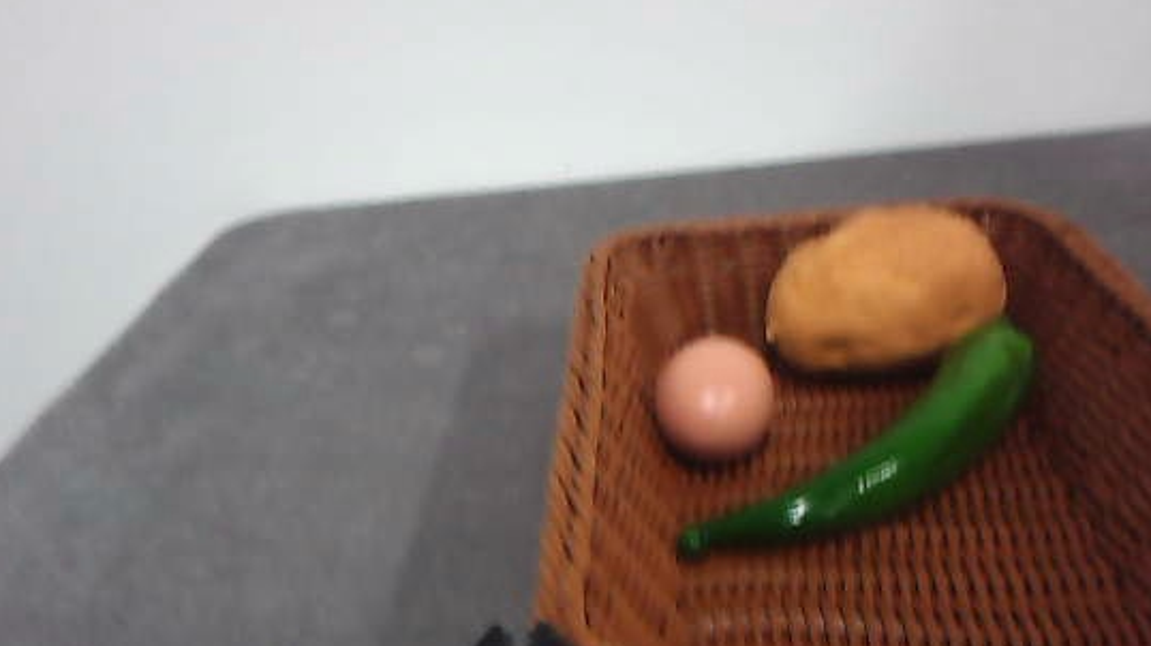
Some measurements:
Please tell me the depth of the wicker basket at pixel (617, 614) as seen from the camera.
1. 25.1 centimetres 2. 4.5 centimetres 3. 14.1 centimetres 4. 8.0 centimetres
1. 25.1 centimetres
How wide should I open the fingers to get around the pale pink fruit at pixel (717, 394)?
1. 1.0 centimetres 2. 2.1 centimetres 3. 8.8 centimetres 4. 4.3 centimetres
4. 4.3 centimetres
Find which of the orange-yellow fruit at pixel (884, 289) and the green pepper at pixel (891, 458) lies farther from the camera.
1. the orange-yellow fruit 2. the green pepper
1. the orange-yellow fruit
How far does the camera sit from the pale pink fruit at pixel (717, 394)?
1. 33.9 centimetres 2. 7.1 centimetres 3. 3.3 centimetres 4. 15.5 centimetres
1. 33.9 centimetres
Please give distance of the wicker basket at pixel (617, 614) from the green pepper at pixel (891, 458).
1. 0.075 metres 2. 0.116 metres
2. 0.116 metres
